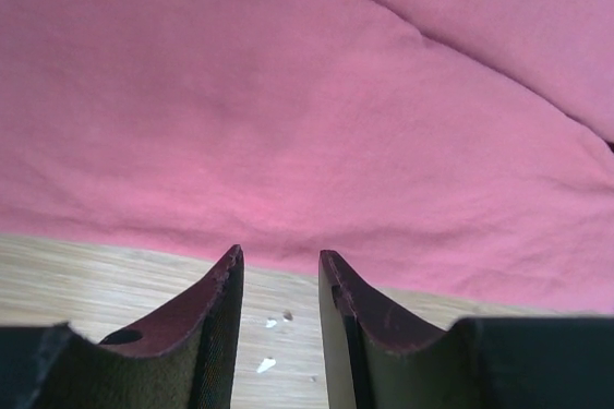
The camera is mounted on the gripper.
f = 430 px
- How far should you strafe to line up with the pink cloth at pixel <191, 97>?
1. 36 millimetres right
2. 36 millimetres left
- 2
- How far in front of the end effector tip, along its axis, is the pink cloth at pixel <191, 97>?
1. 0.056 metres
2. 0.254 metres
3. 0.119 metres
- 1
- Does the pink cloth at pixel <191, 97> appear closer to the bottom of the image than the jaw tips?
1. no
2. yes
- 1
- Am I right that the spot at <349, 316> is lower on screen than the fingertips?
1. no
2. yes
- 2
